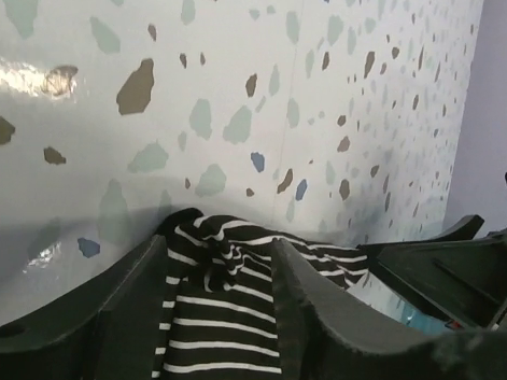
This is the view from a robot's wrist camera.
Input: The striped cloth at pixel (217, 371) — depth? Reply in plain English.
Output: The image puts the striped cloth at a depth of 0.219 m.
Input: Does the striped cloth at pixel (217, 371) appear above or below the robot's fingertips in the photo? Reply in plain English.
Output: In the photo, the striped cloth at pixel (217, 371) is below the robot's fingertips.
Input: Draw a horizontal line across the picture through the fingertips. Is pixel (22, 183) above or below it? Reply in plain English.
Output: Pixel (22, 183) appears above the fingertips in the picture.
